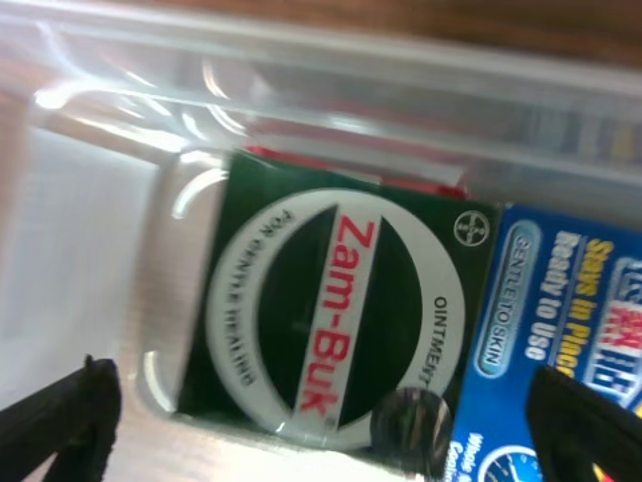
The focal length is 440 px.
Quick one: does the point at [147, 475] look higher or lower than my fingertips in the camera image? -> lower
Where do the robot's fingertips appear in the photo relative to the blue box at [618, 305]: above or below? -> below
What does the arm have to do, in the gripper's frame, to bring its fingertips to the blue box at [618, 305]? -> right 8.0 centimeters, up 0.6 centimeters, forward 2.7 centimeters
